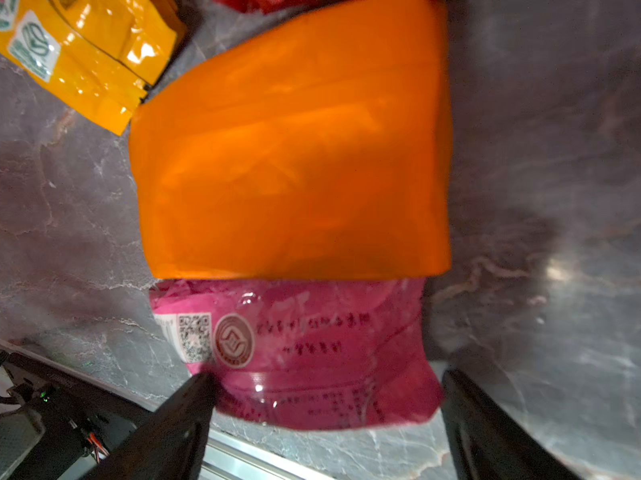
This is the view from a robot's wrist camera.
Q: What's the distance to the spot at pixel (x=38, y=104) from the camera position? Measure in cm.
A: 13.5 centimetres
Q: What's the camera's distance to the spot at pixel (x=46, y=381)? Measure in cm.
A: 24.3 centimetres
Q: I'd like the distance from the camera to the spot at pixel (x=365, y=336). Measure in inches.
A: 2.9 inches
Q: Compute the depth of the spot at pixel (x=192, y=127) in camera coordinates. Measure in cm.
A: 7.3 centimetres
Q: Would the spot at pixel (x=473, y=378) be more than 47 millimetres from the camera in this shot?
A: Yes
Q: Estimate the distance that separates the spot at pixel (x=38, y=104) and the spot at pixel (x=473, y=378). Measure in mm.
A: 228 millimetres
